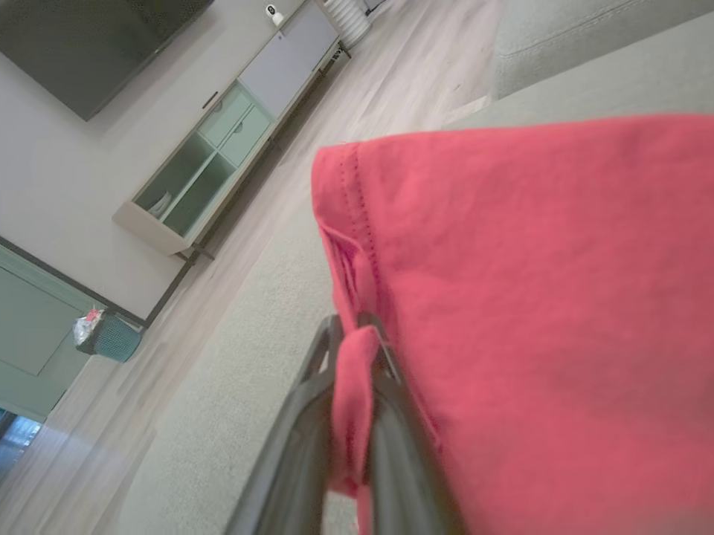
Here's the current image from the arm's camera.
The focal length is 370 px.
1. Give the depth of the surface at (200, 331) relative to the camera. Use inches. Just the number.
59.2
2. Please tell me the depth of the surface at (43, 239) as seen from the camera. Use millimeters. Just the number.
1732
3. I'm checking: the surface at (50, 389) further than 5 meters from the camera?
No
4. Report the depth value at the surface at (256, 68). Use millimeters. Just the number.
2285
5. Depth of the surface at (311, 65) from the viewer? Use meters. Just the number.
2.590
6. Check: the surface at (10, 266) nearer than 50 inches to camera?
No
